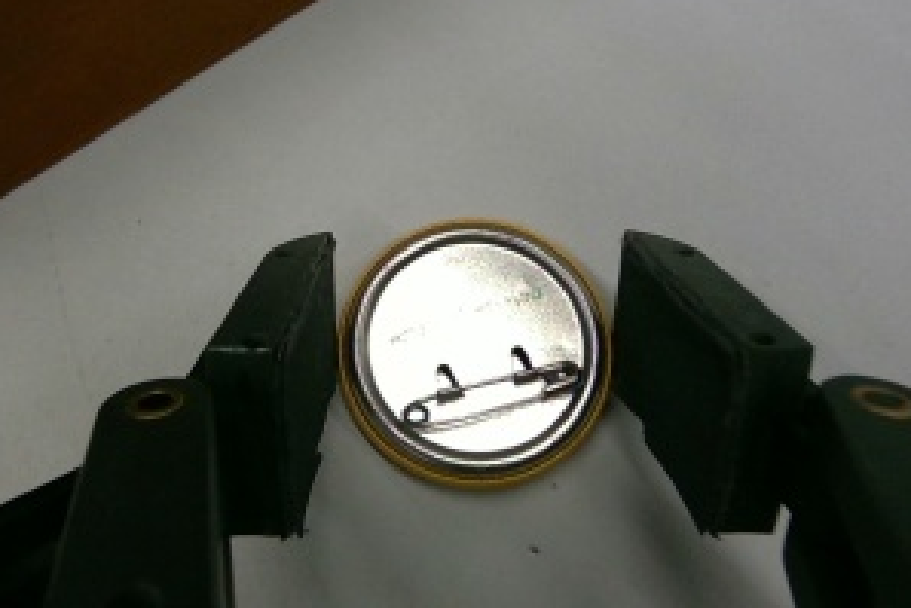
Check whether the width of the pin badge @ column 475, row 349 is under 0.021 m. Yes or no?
no

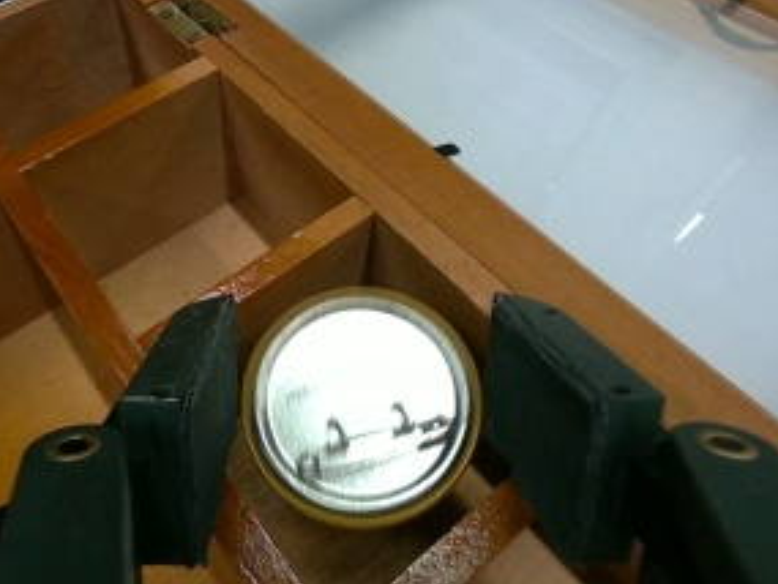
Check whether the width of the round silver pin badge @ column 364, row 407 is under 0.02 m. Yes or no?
no

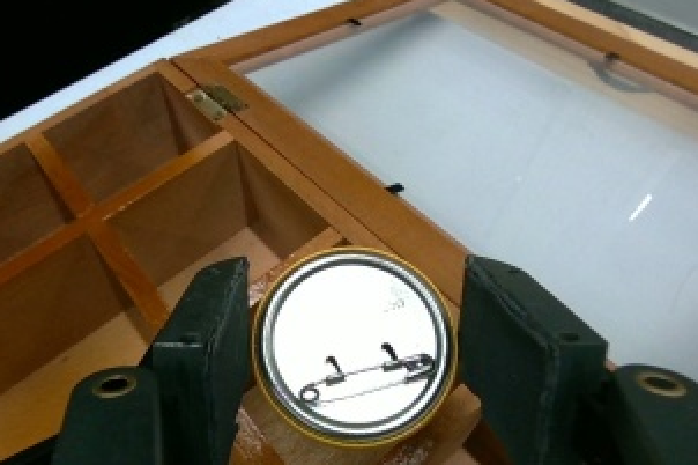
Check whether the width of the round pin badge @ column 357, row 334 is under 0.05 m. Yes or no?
yes

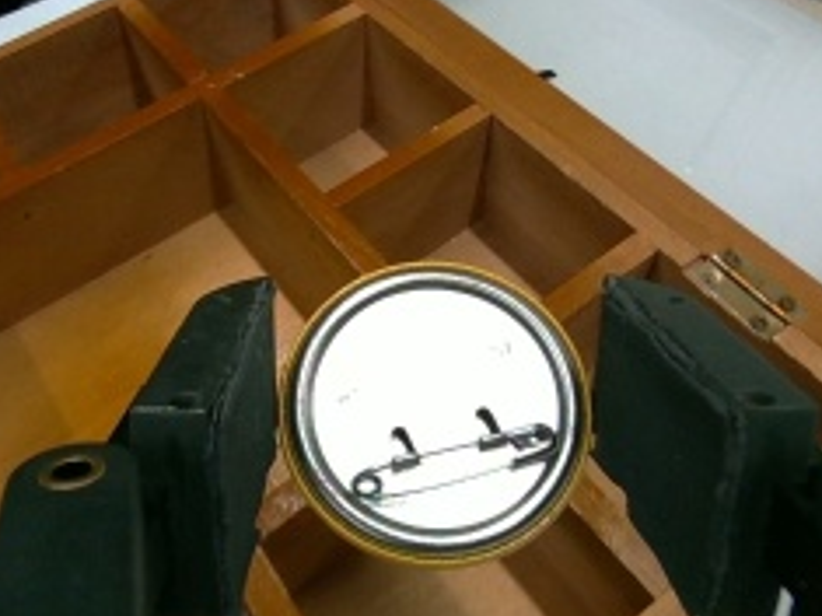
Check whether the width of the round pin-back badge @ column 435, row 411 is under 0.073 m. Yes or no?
yes

